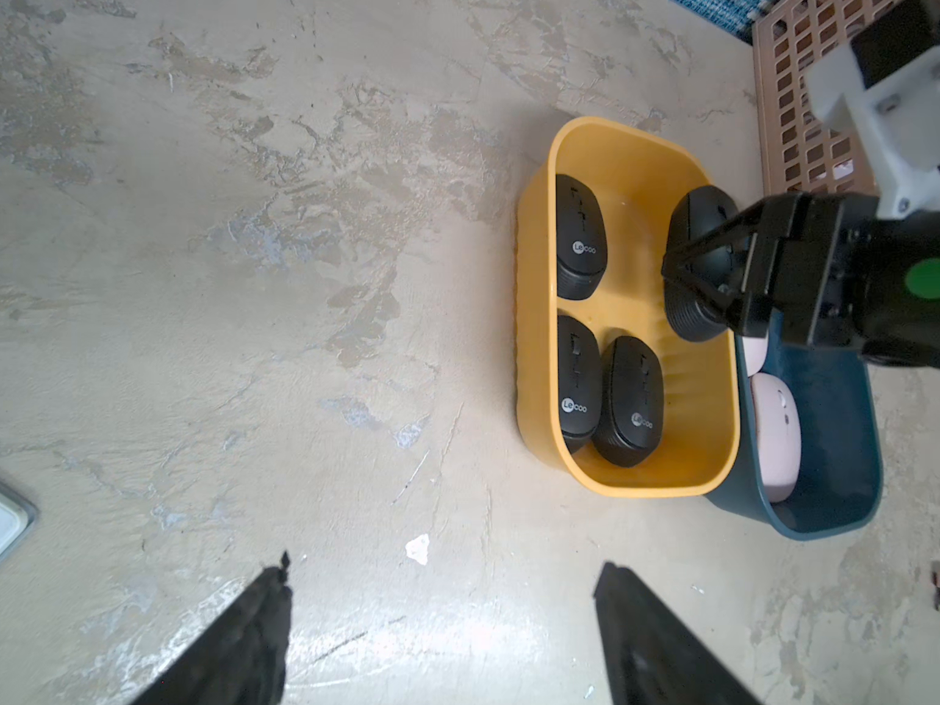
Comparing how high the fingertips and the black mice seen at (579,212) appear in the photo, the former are lower.
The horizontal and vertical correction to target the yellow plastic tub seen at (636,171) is 6.0 inches to the right and 2.5 inches up.
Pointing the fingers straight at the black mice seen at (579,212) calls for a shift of 3.8 inches to the right and 1.5 inches up.
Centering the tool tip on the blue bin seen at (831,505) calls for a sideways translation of 12.7 inches to the right.
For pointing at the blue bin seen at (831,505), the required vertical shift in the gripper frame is down.
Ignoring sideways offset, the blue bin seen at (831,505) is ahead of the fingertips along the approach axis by 7.7 inches.
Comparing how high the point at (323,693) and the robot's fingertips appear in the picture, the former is lower.
